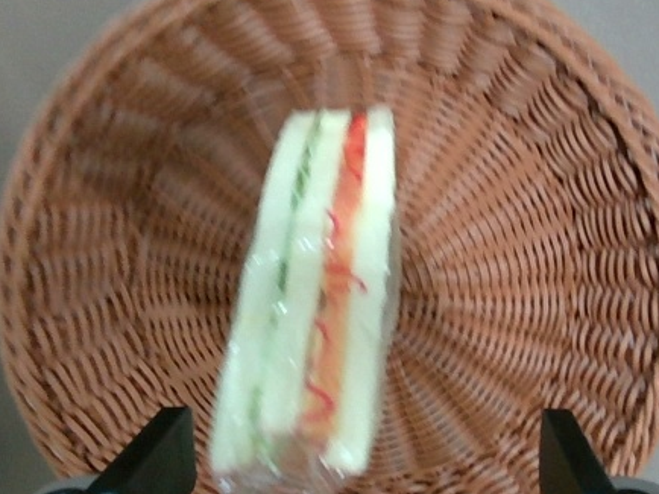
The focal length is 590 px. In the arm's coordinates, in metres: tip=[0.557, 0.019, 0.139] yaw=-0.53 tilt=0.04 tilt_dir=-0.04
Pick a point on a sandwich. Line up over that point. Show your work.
Sandwich: at (313, 312)
Spot straight below the gripper: (374, 378)
Error right in the image ≈ -0.021 m
Error up in the image ≈ 0.019 m
Image right, in the arm's axes = (cos(yaw), sin(yaw)) = (cos(-0.53), sin(-0.53)) = (0.863, -0.506)
Image up, in the arm's axes = (-sin(yaw), cos(yaw)) = (0.506, 0.863)
Move = error right × image right + error up × image up = -0.021 × (0.863, -0.506) + 0.019 × (0.506, 0.863) = (-0.009, 0.027) m
New position = tip + move = (0.557, 0.019) + (-0.009, 0.027) = (0.548, 0.046) m
Length of the move = √((-0.009)² + 0.027²) = 0.028 m
Already lined up (within 0.02 m)? 0.028 ≥ 0.02, so no
